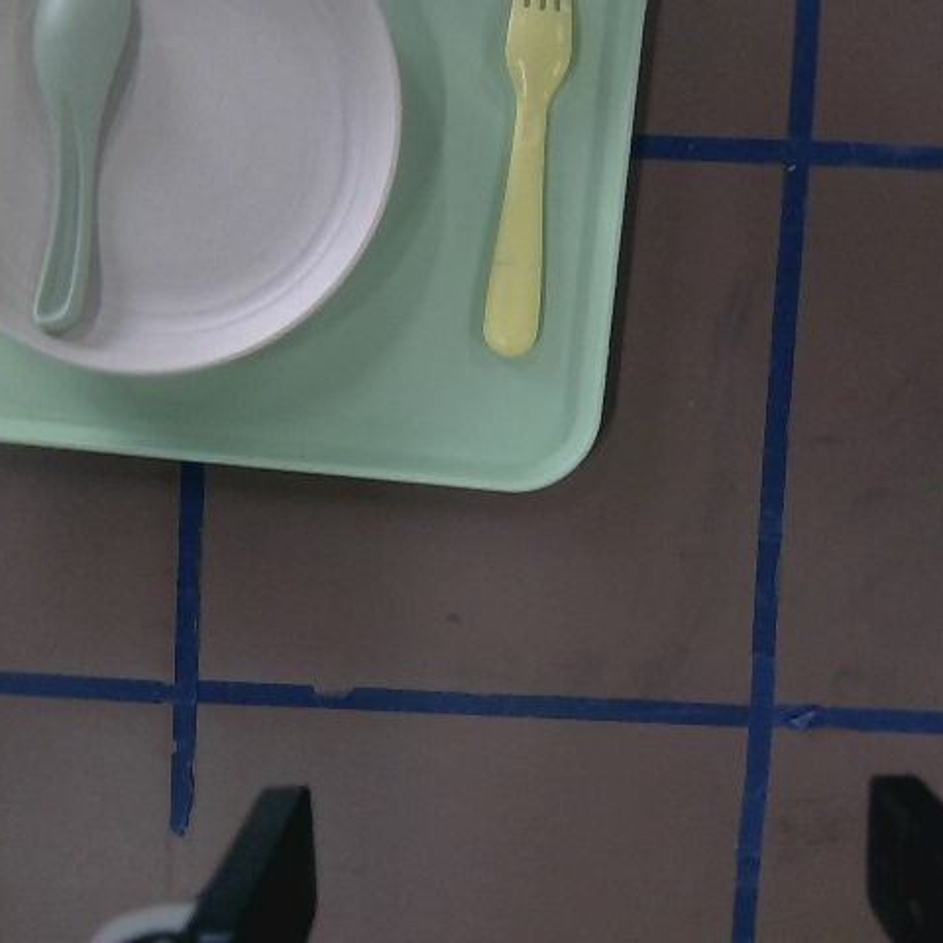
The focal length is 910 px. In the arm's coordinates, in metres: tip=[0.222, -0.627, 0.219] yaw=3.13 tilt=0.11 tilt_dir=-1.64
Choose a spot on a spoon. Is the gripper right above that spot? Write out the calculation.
Spoon: at (77, 34)
Where the gripper would land: (547, 616)
Gap right in the picture ≈ -0.183 m
Gap up in the picture ≈ 0.239 m
Picture right, in the arm's axes = (cos(yaw), sin(yaw)) = (cos(3.13), sin(3.13)) = (-1.000, 0.012)
Picture up, in the arm's axes = (-sin(yaw), cos(yaw)) = (-0.012, -1.000)
Move = gap right * picture right + gap up * picture up = -0.183 * (-1.000, 0.012) + 0.239 * (-0.012, -1.000) = (0.180, -0.241) m
Target = tip + move = (0.222, -0.627) + (0.180, -0.241) = (0.402, -0.868) m
Distance to move = sqrt(0.180^2 + (-0.241)^2) = 0.301 m
Lined up (within 0.02 m)? 0.301 >= 0.02, so no
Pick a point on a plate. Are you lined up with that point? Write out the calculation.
Plate: at (252, 116)
Where the gripper would land: (547, 616)
Gap right in the picture ≈ -0.115 m
Gap up in the picture ≈ 0.207 m
Picture right, in the arm's axes = (cos(yaw), sin(yaw)) = (cos(3.13), sin(3.13)) = (-1.000, 0.012)
Picture up, in the arm's axes = (-sin(yaw), cos(yaw)) = (-0.012, -1.000)
Move = gap right * picture right + gap up * picture up = -0.115 * (-1.000, 0.012) + 0.207 * (-0.012, -1.000) = (0.113, -0.208) m
Target = tip + move = (0.222, -0.627) + (0.113, -0.208) = (0.335, -0.835) m
Distance to move = sqrt(0.113^2 + (-0.208)^2) = 0.237 m
Lined up (within 0.02 m)? 0.237 >= 0.02, so no
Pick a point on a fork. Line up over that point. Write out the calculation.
Fork: at (549, 54)
Where the gripper would land: (547, 616)
Gap right in the picture ≈ 0.005 m
Gap up in the picture ≈ 0.227 m
Picture right, in the arm's axes = (cos(yaw), sin(yaw)) = (cos(3.13), sin(3.13)) = (-1.000, 0.012)
Picture up, in the arm's axes = (-sin(yaw), cos(yaw)) = (-0.012, -1.000)
Move = gap right * picture right + gap up * picture up = 0.005 * (-1.000, 0.012) + 0.227 * (-0.012, -1.000) = (-0.008, -0.227) m
Target = tip + move = (0.222, -0.627) + (-0.008, -0.227) = (0.214, -0.854) m
Distance to move = sqrt((-0.008)^2 + (-0.227)^2) = 0.227 m
Lined up already (within 0.02 m)? 0.227 >= 0.02, so no
